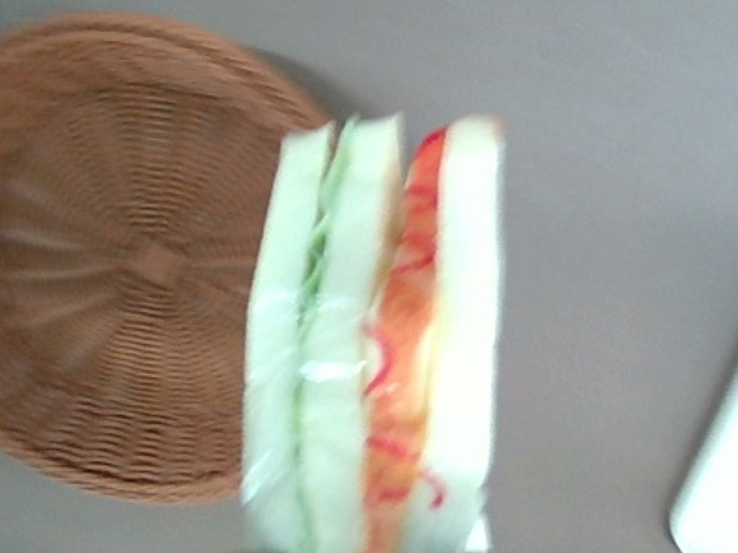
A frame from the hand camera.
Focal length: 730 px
[request] how far away is the round reddish-brown basket seen at (85, 238) from the sandwich seen at (374, 312)
Measure in cm. Reply in plain English.
[reply] I get 38cm.
[request] Under 90cm from the camera, the round reddish-brown basket seen at (85, 238)?
[reply] yes
[request] Identify whichever of the spot at (662, 79) and the sandwich seen at (374, 312) lies farther from the camera. Reply in plain English.
[reply] The more distant is the spot at (662, 79).
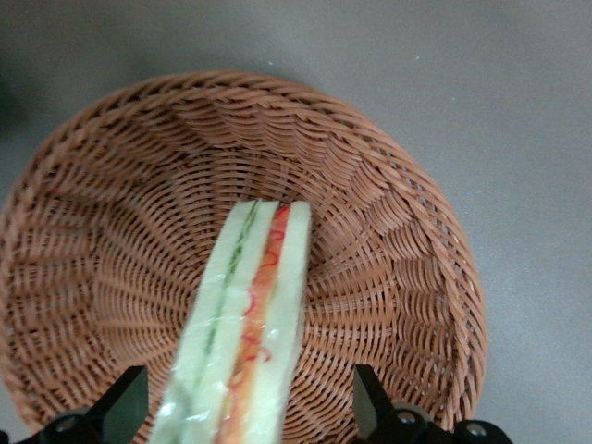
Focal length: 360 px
[request] how far away is the basket seen at (388, 230) from the spot at (568, 53)
Measure in cm. Reply in plain English.
[reply] I get 15cm.
[request] Under 10cm from the camera, the basket seen at (388, 230)?
[reply] no
[request] Identify whichever of the spot at (75, 278) and the spot at (568, 53) lies farther from the camera. Reply in plain English.
[reply] The more distant is the spot at (75, 278).
